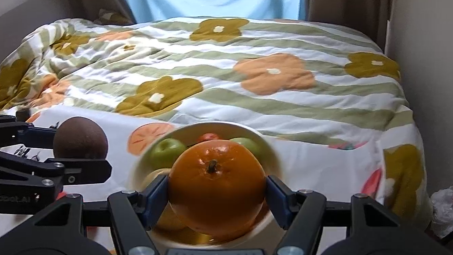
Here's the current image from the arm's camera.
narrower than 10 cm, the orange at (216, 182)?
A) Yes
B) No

A) Yes

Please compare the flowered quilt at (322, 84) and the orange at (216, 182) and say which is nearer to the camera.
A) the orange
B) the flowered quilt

A) the orange

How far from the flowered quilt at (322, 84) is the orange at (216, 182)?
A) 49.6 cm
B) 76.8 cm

B) 76.8 cm

